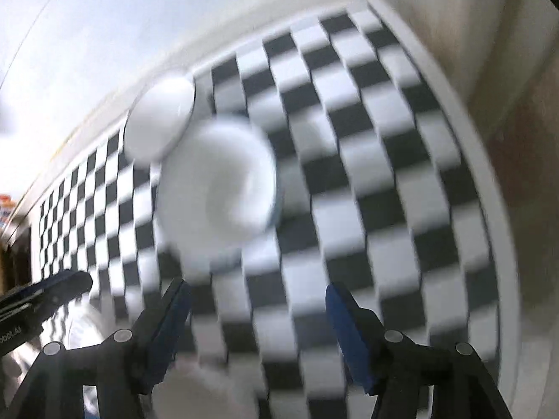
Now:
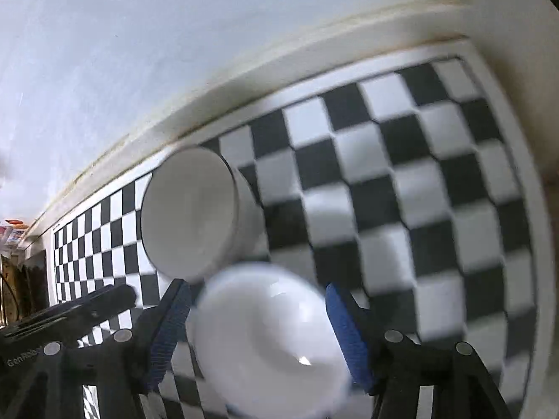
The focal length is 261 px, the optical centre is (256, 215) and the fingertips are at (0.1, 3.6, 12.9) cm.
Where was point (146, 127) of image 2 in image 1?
[131, 81]
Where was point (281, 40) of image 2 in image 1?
[234, 6]
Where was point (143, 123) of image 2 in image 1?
[126, 80]
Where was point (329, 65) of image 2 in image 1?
[269, 19]
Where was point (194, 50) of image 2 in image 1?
[172, 14]
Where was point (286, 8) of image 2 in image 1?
out of view
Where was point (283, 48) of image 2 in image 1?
[235, 12]
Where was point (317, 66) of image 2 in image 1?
[260, 21]
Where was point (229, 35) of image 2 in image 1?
[196, 3]
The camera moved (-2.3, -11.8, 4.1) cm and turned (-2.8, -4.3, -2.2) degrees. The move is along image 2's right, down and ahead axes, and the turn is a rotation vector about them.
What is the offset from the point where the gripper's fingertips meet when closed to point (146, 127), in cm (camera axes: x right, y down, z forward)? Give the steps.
Same point in image 1: (131, 81)
Lens distortion: too large to triangulate
Depth by eye ≈ 28.2 cm
Right of the camera ≈ -13.3 cm
Down from the camera ≈ -10.7 cm
From the fingertips = (right, down, depth) - fingertips = (-13.3, -10.7, 28.2) - (0.1, 3.6, 12.9) = (-13.4, -14.3, 15.3) cm
Between the fingers? no
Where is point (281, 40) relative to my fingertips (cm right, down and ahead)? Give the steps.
Same point in image 1: (234, 6)
Lens distortion: too large to triangulate
Depth by eye ≈ 19.0 cm
Right of the camera ≈ 2.2 cm
Down from the camera ≈ -15.3 cm
From the fingertips = (right, down, depth) - fingertips = (2.2, -15.3, 19.0) - (0.1, 3.6, 12.9) = (2.1, -18.9, 6.1) cm
Between the fingers? no
